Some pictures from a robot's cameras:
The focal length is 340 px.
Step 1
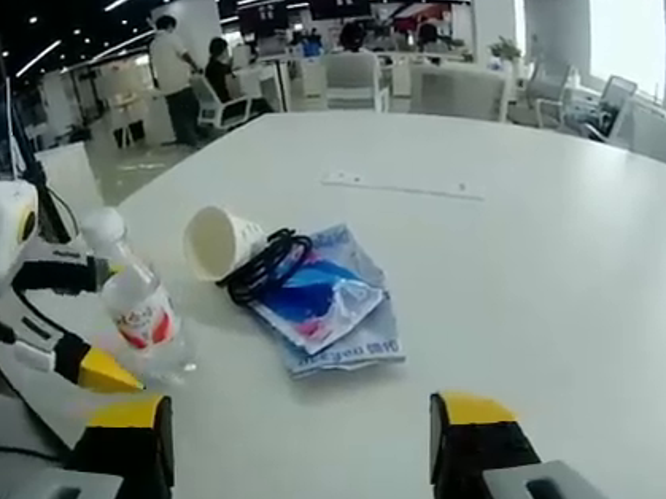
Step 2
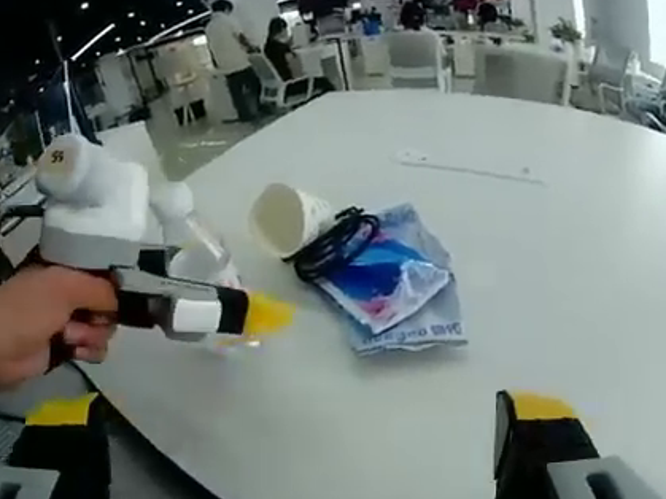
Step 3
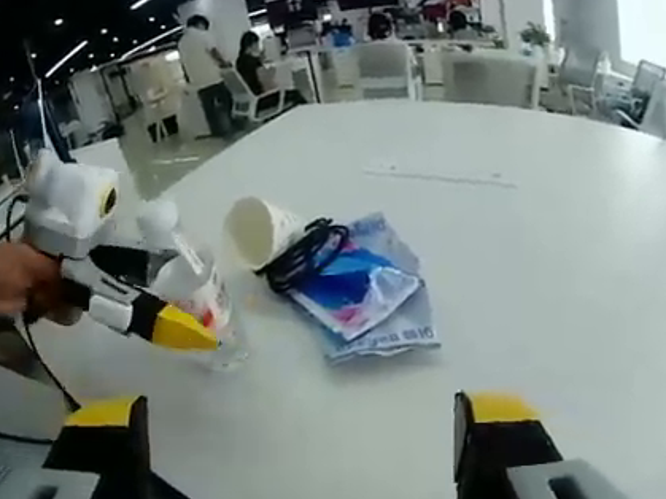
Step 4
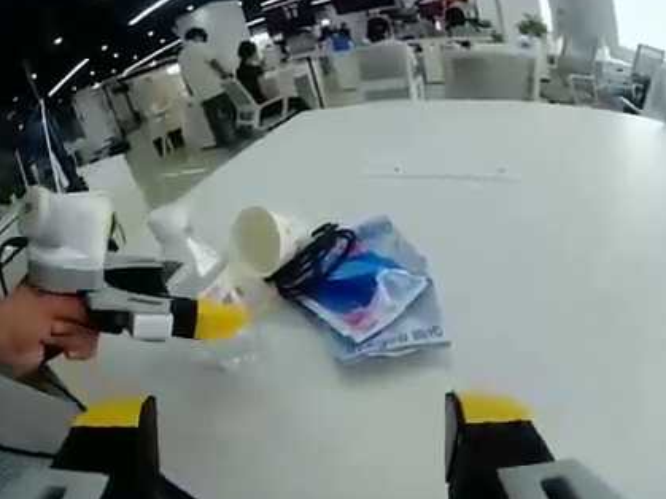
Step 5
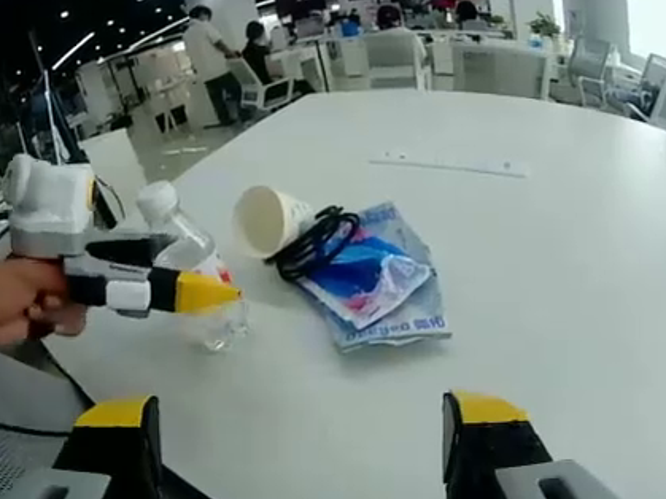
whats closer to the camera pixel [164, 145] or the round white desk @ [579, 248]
the round white desk @ [579, 248]
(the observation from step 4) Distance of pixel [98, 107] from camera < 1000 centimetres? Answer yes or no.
yes
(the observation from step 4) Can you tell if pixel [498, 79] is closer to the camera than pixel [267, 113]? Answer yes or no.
yes
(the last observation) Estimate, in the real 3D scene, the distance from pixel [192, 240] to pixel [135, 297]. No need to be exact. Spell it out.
seven centimetres
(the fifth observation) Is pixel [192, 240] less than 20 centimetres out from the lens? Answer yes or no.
no
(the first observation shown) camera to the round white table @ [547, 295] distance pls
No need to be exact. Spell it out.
thirty-four centimetres
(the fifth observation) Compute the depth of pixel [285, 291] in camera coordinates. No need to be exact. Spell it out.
thirty-eight centimetres
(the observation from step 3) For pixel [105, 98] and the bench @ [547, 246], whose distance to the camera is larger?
pixel [105, 98]
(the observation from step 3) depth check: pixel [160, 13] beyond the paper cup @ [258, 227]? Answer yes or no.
yes
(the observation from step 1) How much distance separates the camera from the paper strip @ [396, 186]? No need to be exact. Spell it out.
fifty-nine centimetres
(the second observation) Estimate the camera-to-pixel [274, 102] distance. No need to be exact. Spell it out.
three hundred eleven centimetres
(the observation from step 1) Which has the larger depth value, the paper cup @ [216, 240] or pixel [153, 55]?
pixel [153, 55]
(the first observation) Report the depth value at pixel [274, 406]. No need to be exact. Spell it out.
twenty-six centimetres
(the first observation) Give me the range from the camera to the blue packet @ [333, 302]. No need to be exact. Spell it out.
thirty centimetres
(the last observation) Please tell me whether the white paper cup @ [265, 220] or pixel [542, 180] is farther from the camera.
pixel [542, 180]
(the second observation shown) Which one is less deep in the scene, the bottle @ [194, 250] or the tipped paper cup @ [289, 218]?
the bottle
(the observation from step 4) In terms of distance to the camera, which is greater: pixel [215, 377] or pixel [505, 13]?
pixel [505, 13]
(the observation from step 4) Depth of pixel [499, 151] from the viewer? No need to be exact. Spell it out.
sixty-one centimetres
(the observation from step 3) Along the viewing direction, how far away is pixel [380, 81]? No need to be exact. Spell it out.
two hundred forty centimetres
